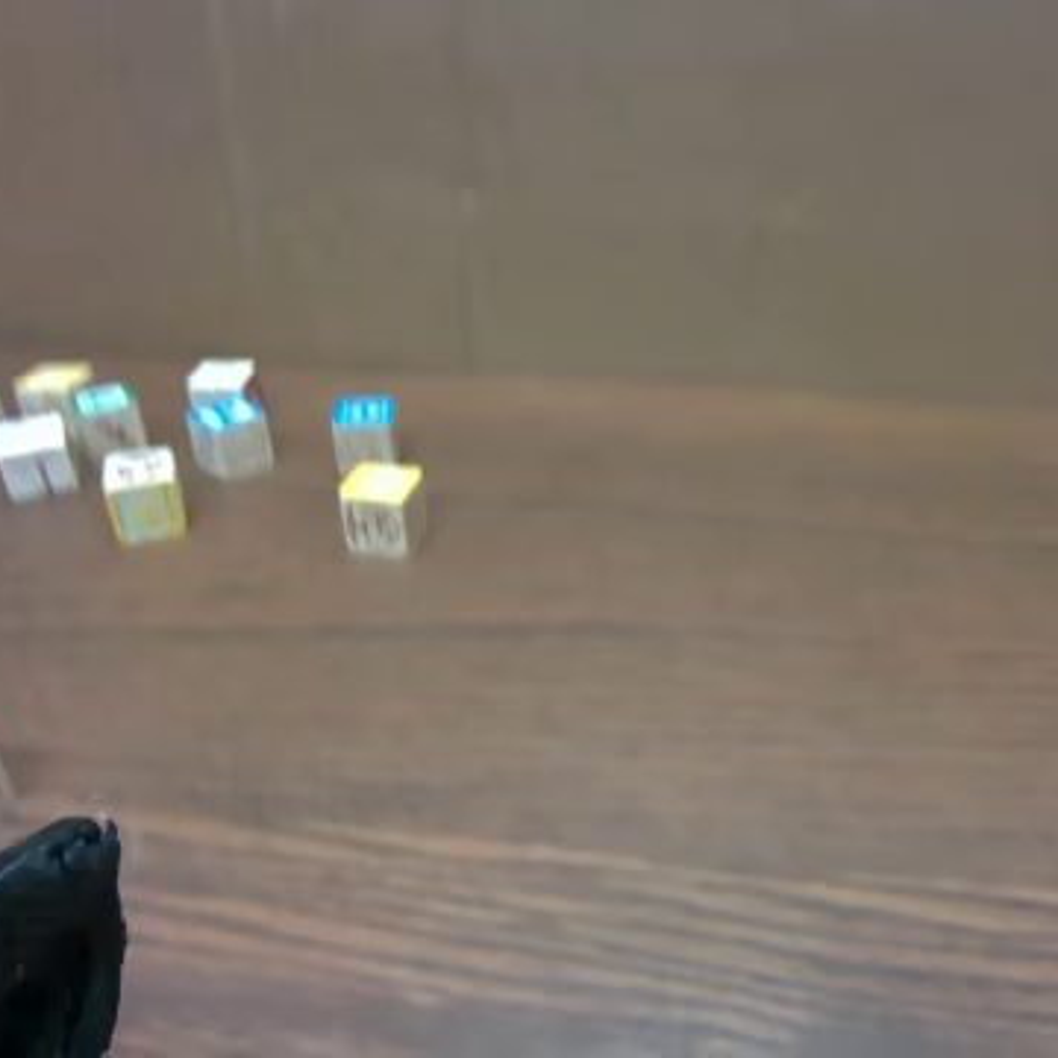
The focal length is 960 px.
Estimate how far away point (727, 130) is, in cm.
53.3
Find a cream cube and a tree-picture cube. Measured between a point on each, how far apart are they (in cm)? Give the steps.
Cream cube: pixel (27, 439), depth ≈ 46.6 cm
Tree-picture cube: pixel (365, 412), depth ≈ 49.0 cm
Gap across the image ≈ 16.1 cm
Depth gap = 49.0 - 46.6 = 2.4 cm
Total distance = √(gap across the image² + depth gap²) = √(16.1² + 2.4²) = 16.3 cm
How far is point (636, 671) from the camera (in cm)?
36.9
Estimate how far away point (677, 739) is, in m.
0.338
